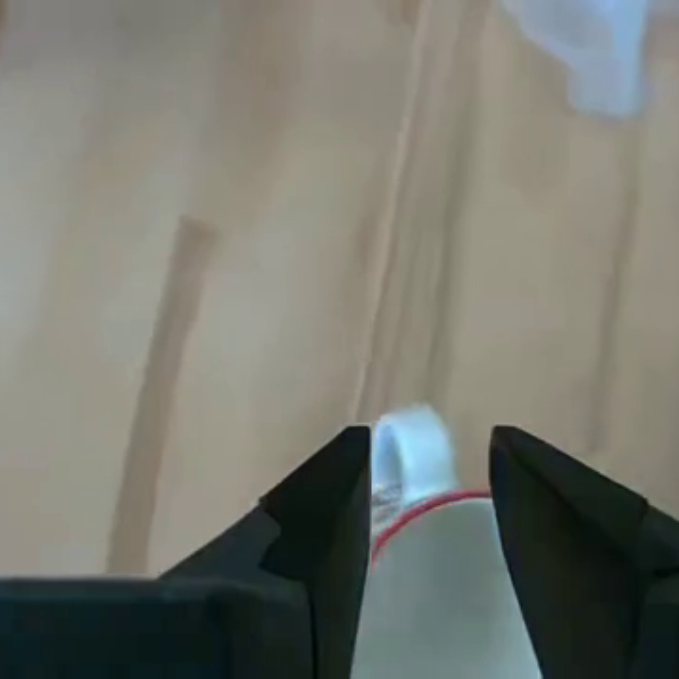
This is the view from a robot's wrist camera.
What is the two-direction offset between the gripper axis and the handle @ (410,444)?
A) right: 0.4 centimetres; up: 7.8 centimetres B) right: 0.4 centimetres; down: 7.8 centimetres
B) right: 0.4 centimetres; down: 7.8 centimetres
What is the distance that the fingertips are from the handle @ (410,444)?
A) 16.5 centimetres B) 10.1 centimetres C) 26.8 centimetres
A) 16.5 centimetres
